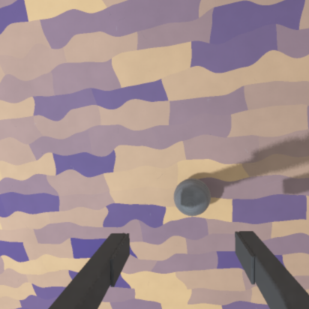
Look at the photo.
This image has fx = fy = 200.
The depth of the surface at (121, 162) exceeds that of the surface at (234, 98) by 5.2 centimeters.
The depth of the surface at (137, 203) exceeds that of the ball at (192, 196) by 6.3 centimeters.
The depth of the surface at (129, 198) exceeds that of the surface at (272, 128) by 6.5 centimeters.
Measured from the camera, the surface at (135, 0) is 20.4 centimeters away.
